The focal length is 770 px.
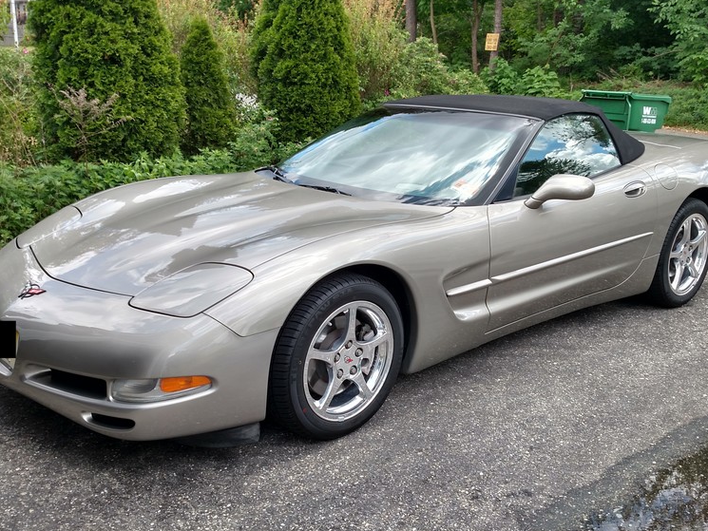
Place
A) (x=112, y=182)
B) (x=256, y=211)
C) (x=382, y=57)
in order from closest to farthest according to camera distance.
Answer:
1. (x=256, y=211)
2. (x=112, y=182)
3. (x=382, y=57)

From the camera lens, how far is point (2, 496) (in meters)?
2.53

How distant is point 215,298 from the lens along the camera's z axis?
103 inches

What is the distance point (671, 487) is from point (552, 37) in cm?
2425

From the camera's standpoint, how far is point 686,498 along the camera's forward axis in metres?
2.64

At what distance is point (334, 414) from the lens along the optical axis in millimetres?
2951

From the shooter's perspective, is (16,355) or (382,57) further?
(382,57)

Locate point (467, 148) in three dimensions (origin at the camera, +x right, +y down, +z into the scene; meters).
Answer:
(0.55, -0.57, 3.74)

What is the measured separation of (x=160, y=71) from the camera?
6267mm

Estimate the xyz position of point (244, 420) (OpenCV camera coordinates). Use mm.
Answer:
(-377, 535, 2678)

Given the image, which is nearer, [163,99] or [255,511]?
[255,511]

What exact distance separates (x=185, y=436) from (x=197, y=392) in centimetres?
23

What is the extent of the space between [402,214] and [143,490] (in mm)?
1513

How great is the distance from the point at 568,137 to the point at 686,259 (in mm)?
1230

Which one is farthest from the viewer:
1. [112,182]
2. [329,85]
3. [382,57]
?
[382,57]

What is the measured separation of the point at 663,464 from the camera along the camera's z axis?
2857 millimetres

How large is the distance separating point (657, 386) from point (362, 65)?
7176 mm

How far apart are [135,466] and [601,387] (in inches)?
81.5

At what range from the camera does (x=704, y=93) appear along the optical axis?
58.3ft

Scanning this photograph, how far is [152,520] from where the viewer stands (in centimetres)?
244

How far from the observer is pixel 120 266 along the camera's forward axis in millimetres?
2868

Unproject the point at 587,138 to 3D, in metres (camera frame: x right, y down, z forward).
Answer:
(1.28, -0.70, 4.19)

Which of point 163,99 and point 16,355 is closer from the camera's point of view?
point 16,355
